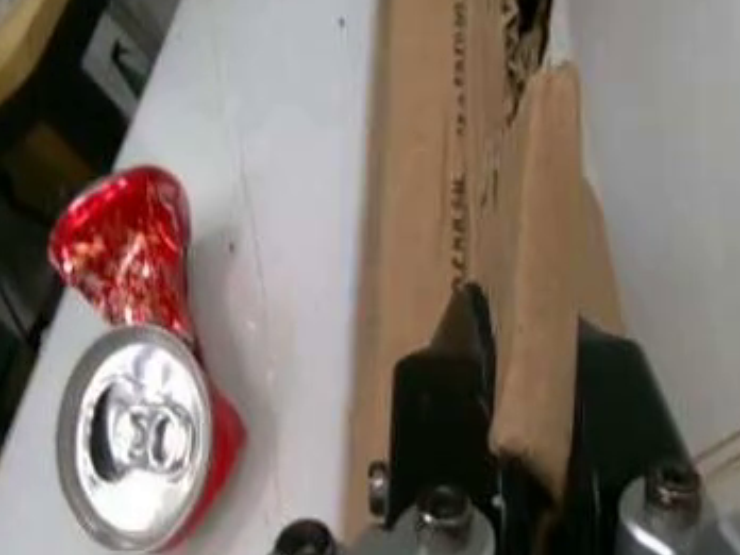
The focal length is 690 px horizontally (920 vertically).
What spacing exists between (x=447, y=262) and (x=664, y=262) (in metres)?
0.05

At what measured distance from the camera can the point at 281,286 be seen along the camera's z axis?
9.94 inches

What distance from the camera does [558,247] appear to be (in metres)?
0.10

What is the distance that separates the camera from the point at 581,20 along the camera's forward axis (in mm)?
212

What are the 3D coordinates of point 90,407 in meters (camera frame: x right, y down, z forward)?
(-0.087, 0.031, 0.223)

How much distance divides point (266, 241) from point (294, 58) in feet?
0.28

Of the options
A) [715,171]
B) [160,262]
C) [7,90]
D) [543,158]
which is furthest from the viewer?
[7,90]

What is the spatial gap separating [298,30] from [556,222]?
258 mm

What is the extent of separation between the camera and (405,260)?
0.523 feet

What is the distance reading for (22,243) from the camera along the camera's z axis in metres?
1.74

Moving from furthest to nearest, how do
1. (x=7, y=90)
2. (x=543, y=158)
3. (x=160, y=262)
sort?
(x=7, y=90) > (x=160, y=262) > (x=543, y=158)

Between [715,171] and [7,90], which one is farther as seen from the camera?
[7,90]

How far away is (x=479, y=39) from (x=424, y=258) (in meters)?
0.04

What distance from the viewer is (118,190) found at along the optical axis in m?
0.28

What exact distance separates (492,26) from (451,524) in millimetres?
77

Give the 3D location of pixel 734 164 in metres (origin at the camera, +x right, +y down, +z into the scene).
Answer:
(0.086, -0.020, 0.156)

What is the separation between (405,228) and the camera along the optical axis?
0.527 feet

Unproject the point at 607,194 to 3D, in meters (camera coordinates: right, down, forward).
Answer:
(0.062, -0.016, 0.177)

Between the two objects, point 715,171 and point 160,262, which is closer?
point 715,171

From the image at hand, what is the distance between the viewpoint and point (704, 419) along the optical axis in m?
0.14

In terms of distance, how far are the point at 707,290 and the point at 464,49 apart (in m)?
0.07

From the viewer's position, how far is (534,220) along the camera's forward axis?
0.10 meters

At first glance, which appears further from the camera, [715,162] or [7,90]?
[7,90]
